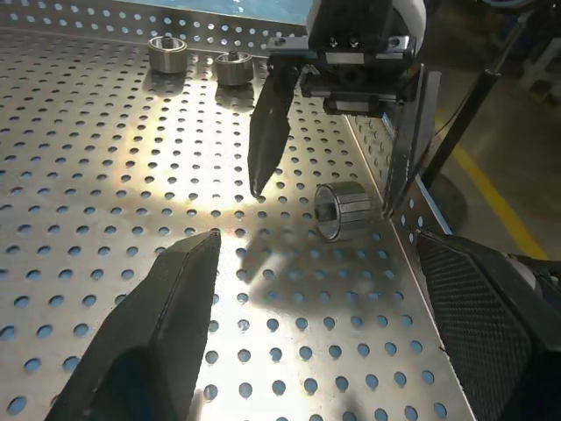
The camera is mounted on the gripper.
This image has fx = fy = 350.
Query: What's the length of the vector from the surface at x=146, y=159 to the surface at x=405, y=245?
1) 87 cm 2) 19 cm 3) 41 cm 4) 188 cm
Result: 2)
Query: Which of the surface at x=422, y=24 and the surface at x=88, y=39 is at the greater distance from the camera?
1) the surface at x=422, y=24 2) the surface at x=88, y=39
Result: 2)
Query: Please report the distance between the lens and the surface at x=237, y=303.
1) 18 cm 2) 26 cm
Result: 1)
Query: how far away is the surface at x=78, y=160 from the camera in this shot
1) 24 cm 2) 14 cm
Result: 1)
